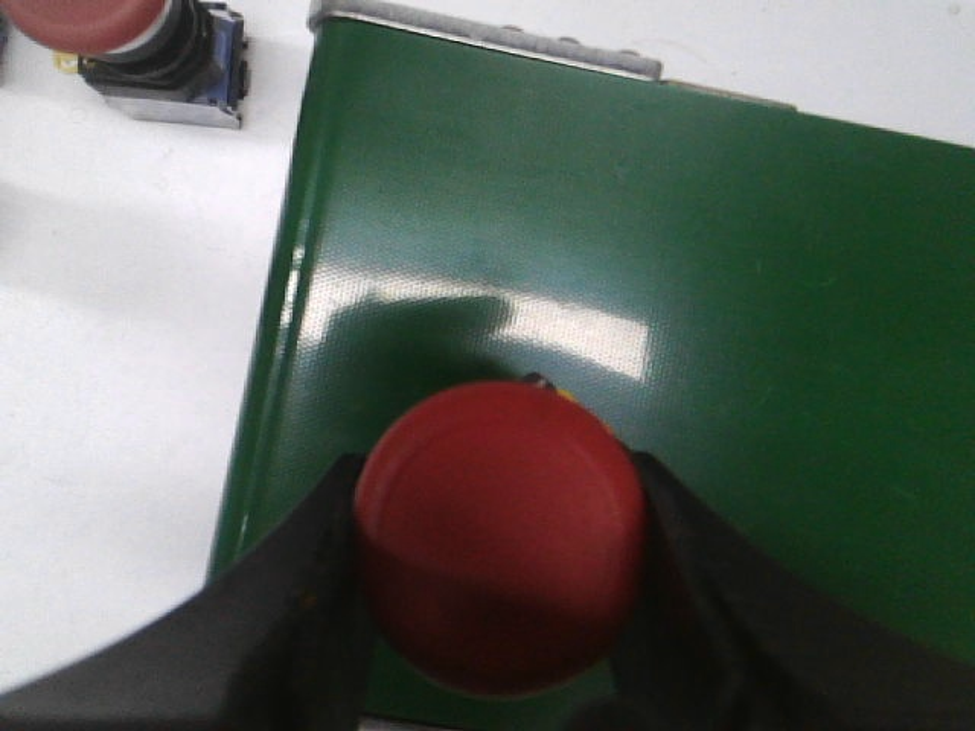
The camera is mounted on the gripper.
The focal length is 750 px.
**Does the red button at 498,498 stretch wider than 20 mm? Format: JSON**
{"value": true}

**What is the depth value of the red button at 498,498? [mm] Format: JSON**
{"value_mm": 96}

